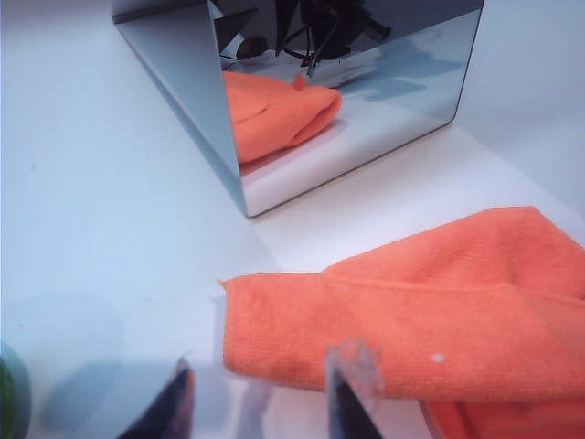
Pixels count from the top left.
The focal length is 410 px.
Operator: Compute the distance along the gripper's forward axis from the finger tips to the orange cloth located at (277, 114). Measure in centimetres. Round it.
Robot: 16 cm.
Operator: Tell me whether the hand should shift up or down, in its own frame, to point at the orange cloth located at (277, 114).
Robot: Up.
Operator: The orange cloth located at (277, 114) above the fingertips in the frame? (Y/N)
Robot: Y.
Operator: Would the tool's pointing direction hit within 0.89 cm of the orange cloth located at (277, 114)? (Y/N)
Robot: N
